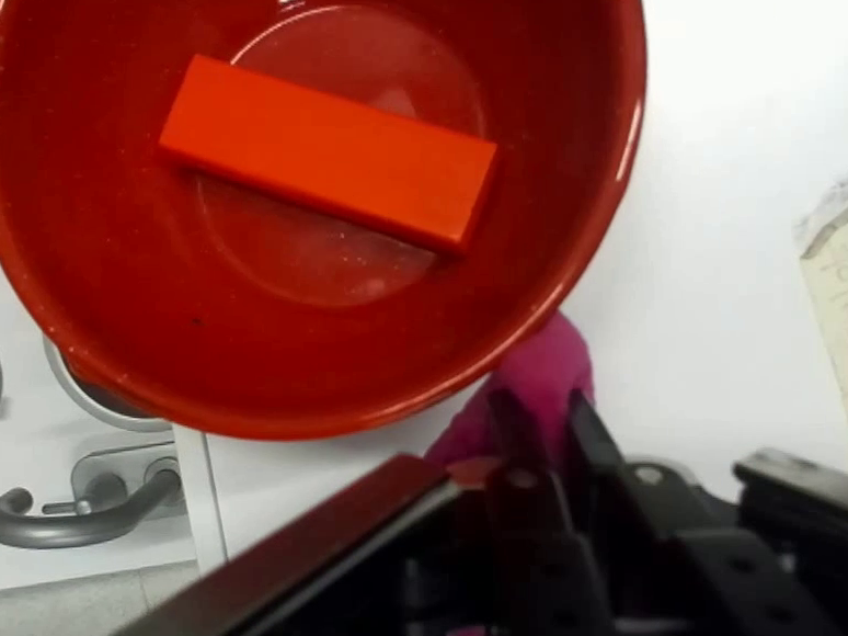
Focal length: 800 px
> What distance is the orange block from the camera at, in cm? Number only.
21.6
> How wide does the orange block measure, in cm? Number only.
3.0
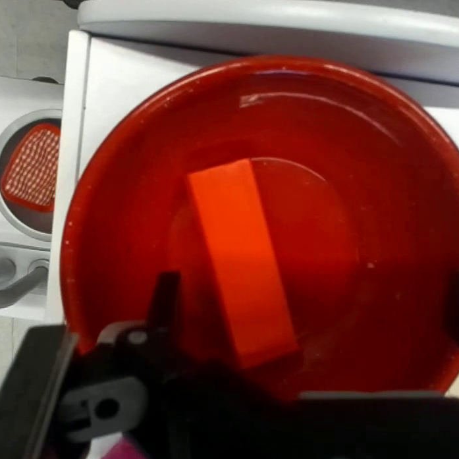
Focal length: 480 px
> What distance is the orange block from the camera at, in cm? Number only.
21.2
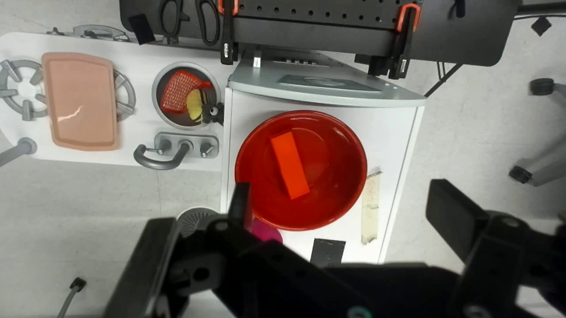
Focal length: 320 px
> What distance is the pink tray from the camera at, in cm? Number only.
74.2
